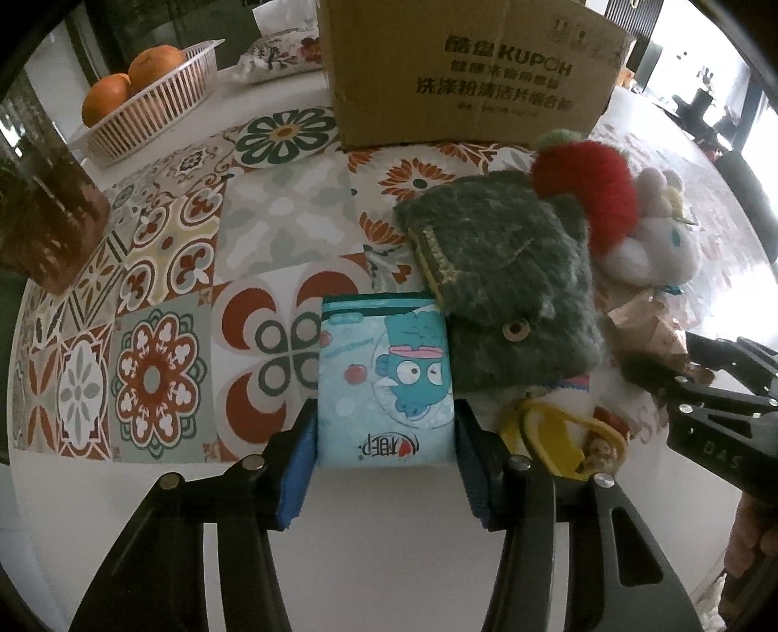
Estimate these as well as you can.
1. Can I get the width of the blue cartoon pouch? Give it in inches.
1.9 inches
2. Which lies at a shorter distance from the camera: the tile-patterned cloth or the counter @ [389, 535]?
the counter
